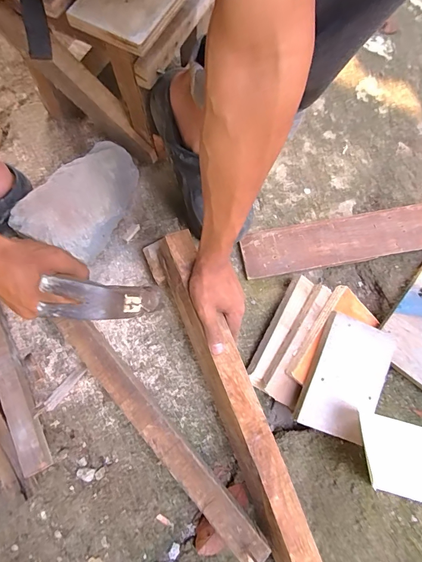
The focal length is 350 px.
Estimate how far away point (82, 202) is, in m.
0.54
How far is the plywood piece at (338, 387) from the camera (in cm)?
50.9
